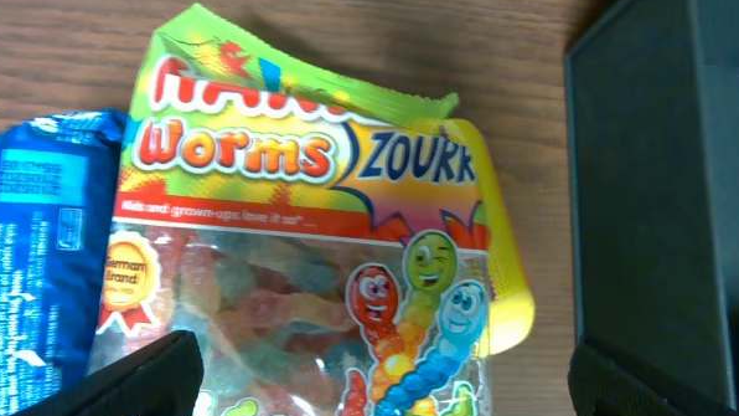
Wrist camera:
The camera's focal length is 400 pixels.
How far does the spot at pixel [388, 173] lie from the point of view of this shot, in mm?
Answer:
The camera is 127 mm from the spot at pixel [388, 173].
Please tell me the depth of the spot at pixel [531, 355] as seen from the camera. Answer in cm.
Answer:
Looks like 20.2 cm.
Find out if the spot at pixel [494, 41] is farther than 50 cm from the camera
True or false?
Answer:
false
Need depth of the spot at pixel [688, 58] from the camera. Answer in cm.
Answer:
Its depth is about 14.4 cm.
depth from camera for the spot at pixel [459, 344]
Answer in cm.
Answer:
Roughly 12.3 cm.
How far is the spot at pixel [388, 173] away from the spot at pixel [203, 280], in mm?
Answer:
About 67 mm.
